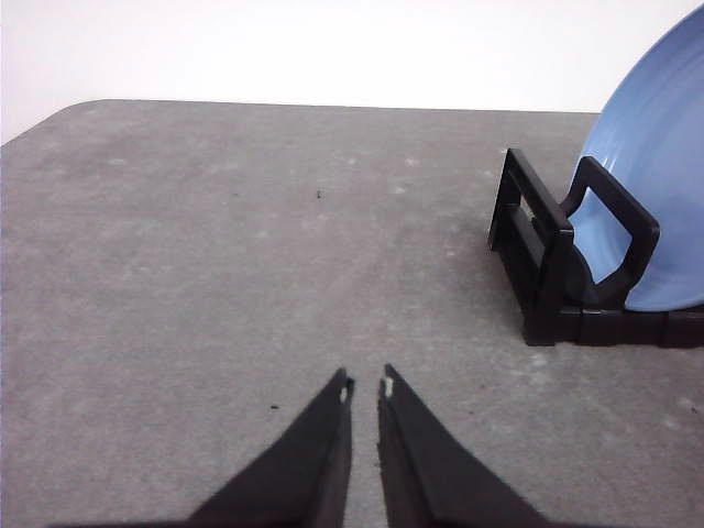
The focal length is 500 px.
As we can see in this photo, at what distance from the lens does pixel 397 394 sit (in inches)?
4.34

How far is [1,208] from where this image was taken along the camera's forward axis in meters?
0.431

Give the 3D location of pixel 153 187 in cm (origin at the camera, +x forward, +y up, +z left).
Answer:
(47.3, 7.2, 20.1)

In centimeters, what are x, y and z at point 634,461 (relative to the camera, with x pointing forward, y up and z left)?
(23.7, -9.4, -12.6)

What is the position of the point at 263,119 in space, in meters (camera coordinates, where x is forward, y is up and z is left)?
(0.652, 0.188, 0.134)

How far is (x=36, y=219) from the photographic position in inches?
16.35

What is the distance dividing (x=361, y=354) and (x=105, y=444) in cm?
13.6

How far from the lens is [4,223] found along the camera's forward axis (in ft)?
1.341

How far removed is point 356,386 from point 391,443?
17.8 cm

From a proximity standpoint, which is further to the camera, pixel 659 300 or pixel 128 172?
pixel 128 172

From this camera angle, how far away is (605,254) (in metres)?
0.340

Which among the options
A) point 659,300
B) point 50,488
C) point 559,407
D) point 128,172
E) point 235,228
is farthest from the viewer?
point 128,172

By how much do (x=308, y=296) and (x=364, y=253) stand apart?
2.67 inches

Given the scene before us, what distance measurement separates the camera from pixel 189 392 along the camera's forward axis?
10.44 inches

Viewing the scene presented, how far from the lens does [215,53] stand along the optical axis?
0.675 metres

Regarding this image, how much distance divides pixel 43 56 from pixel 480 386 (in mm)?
730

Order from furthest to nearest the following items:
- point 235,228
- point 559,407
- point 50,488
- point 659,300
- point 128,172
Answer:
point 128,172, point 235,228, point 659,300, point 559,407, point 50,488

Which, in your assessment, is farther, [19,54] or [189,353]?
[19,54]

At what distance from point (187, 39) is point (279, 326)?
20.55 inches

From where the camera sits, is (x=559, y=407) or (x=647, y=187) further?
(x=647, y=187)

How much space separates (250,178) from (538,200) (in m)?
0.299

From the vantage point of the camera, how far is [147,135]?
23.14 inches

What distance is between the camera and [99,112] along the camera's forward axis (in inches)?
25.87
